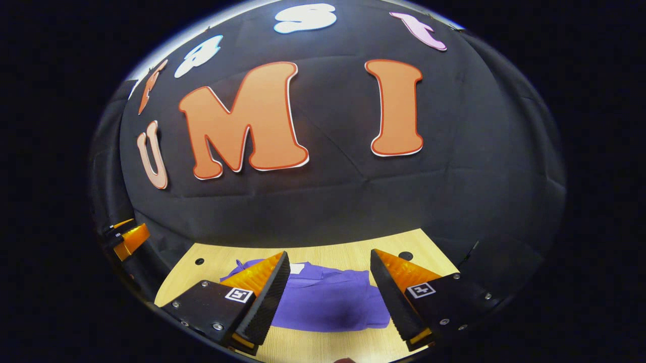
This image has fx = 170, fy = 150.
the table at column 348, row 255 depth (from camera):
21.1 inches
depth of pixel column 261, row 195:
17.2 inches
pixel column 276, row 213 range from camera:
18.8 inches
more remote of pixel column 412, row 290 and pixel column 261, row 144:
Pixel column 261, row 144
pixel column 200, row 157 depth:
13.9 inches
